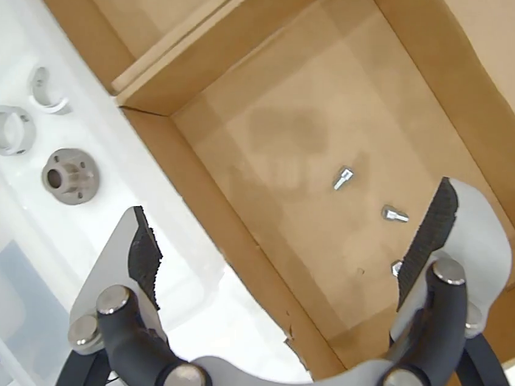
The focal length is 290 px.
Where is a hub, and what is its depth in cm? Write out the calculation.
Location: (69, 177)
Opposite edges: (70, 148), (70, 205)
Span in pixels = 205 - 148 = 57 px
Real span ~ 5.4 cm
Depth = focal length * real span / span in pixels = 290 * 5.4 / 57 = 27.5 cm
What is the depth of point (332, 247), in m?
0.269
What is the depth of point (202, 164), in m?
0.269
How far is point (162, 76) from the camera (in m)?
0.204
